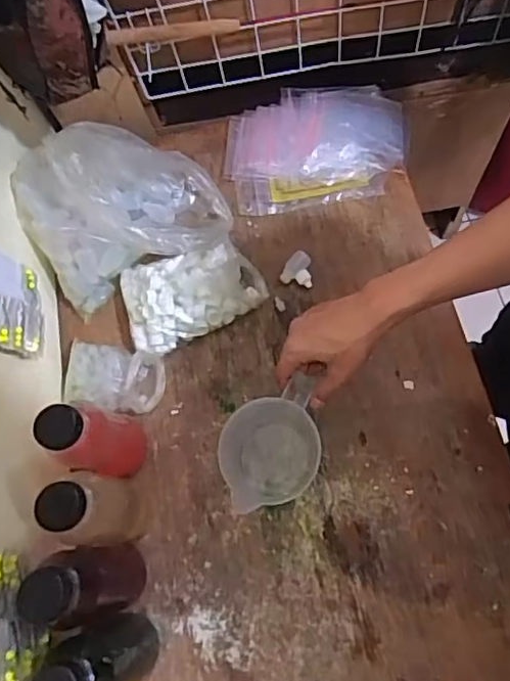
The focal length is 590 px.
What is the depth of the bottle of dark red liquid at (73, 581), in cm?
56.5
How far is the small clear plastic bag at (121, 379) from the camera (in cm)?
71.8
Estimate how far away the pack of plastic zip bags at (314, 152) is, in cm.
83.9
